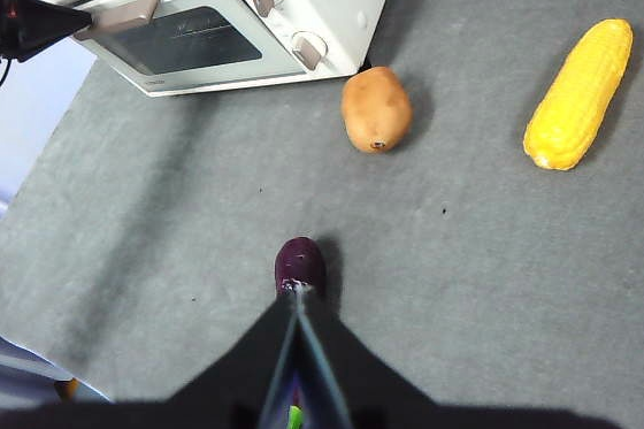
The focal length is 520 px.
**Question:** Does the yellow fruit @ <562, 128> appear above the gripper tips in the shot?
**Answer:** Yes.

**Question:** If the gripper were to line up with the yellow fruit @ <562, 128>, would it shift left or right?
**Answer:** The side of the gripper that the yellow fruit @ <562, 128> is on is the right.

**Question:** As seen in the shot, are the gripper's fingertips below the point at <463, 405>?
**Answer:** No.

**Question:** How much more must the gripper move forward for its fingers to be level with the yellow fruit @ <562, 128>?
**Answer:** The forward offset of the yellow fruit @ <562, 128> from the gripper's fingertips along the approach axis is 9.8 inches.

